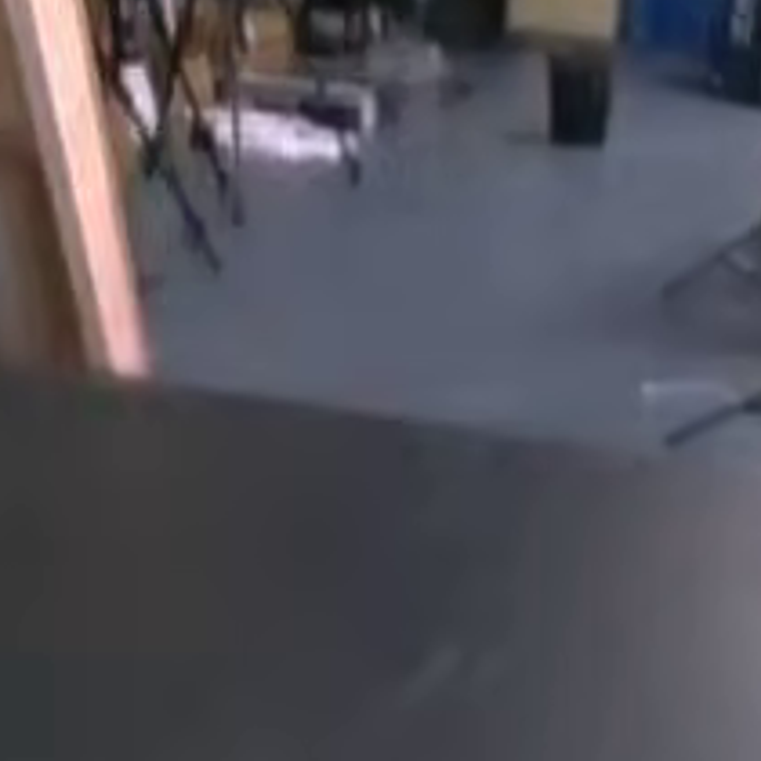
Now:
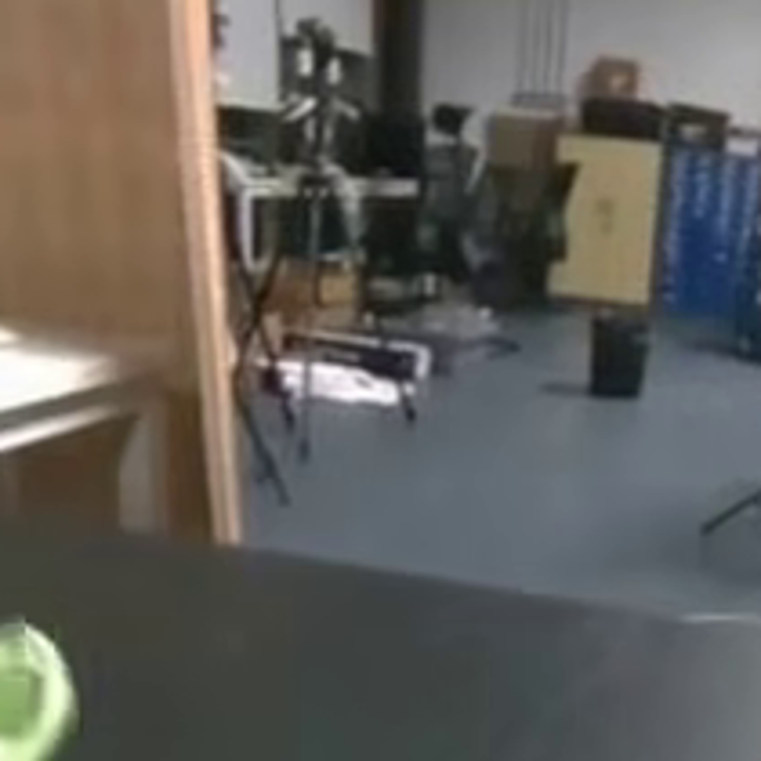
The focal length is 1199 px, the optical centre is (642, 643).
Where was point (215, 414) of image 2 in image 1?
[68, 192]
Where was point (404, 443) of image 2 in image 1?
[347, 203]
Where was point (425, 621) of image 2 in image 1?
[237, 450]
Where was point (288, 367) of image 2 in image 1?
[217, 118]
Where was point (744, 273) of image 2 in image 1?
out of view
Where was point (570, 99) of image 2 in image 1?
out of view
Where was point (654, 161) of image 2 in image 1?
out of view
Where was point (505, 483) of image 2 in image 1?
[456, 246]
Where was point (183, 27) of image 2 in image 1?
out of view
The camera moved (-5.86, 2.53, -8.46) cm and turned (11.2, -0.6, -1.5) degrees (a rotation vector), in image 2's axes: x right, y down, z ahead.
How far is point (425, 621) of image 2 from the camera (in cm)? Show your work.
In image 1: (237, 450)
Lens distortion: small
Corrected for the turn = (237, 450) rotated by (-11.2, 0.6, 1.5) degrees = (258, 676)
Shift in x = 258 − 425 = -167 px
Pixels from centre = 258 − 642 = -384 px
Depth = (focal length × move right − pixels from centre × move ahead) ÷ shift = (1199 × (-5.86) − (-384) × (-8.46)) ÷ (-167) = (-7026.14 − 3248.64) ÷ (-167) = -10274.78 ÷ (-167) = 61.5 cm
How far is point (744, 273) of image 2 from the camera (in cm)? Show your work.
In image 1: out of view, so can't triangulate
Depth ≈ 718.1 cm
